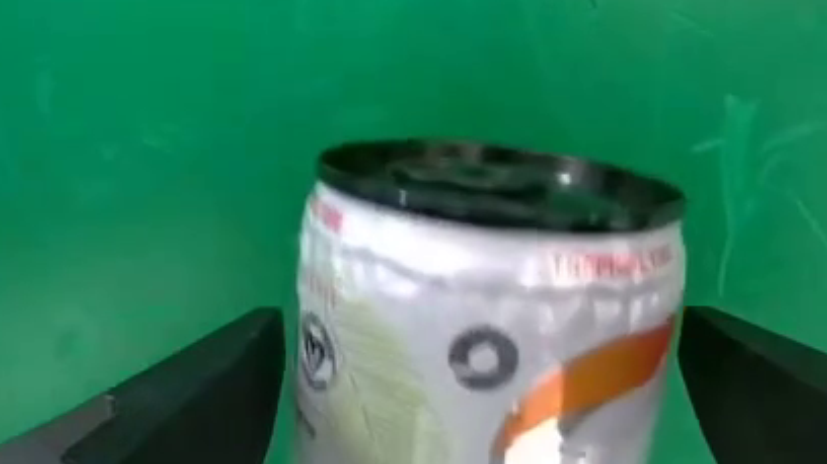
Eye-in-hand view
<question>vertical distance from gripper axis to the silver-topped can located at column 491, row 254 (end-effector frame)? Use centimetres.</question>
<answer>Up by 2.4 cm.</answer>
<question>How far to the left or right of where the gripper is pointing is the silver-topped can? Use centimetres.</question>
<answer>Left by 0.4 cm.</answer>
